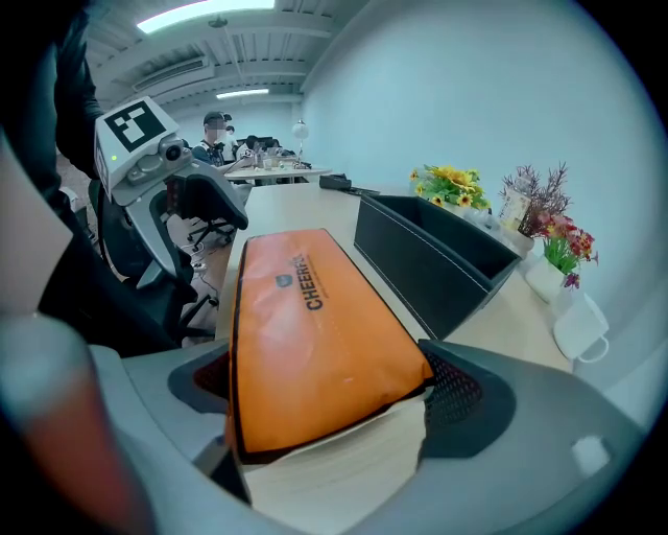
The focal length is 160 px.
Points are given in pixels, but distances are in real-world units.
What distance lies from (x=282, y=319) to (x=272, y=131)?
5502 mm

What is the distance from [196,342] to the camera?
29.23 inches

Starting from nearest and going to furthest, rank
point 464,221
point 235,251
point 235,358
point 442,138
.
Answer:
1. point 235,358
2. point 464,221
3. point 235,251
4. point 442,138

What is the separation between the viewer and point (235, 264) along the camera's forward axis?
22.6 centimetres

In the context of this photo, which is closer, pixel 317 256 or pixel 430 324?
pixel 317 256

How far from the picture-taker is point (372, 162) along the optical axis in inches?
54.48

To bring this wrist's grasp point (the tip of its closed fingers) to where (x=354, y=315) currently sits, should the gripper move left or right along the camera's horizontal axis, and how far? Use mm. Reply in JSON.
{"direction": "right", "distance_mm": 19}

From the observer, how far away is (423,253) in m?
0.15

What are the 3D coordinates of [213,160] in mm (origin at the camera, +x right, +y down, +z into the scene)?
(-1189, -1029, 1170)

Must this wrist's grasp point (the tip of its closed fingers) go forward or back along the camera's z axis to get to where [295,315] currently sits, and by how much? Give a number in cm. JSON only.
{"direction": "back", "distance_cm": 2.1}

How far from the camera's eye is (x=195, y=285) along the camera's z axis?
43.04 inches

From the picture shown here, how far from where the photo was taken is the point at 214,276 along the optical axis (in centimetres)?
120.5

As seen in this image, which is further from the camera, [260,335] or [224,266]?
[224,266]

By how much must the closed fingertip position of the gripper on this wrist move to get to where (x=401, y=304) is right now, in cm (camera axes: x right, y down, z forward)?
(9.4, -0.1, 8.1)

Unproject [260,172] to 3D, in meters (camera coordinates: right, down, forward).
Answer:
(-0.539, -0.675, 1.014)

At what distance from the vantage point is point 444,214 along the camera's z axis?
0.22 m

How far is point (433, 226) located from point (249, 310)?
11.32 inches

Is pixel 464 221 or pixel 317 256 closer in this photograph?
pixel 317 256

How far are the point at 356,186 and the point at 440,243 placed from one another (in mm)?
638

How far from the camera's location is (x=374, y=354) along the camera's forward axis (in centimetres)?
6.7

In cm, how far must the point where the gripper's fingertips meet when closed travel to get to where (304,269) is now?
5.1

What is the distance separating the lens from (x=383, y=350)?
69 mm

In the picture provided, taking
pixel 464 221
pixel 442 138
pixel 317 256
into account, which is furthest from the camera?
pixel 442 138

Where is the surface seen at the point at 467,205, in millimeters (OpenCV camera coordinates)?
(323, -140, 297)

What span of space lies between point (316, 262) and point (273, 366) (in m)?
0.07

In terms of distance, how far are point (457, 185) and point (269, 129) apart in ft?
17.56

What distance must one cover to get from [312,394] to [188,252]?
2.13m
